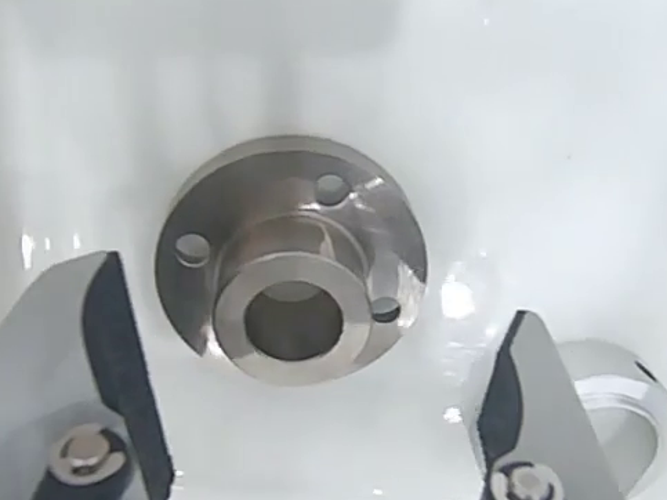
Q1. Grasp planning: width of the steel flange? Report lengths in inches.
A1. 2.1

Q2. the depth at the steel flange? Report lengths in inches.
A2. 4.6

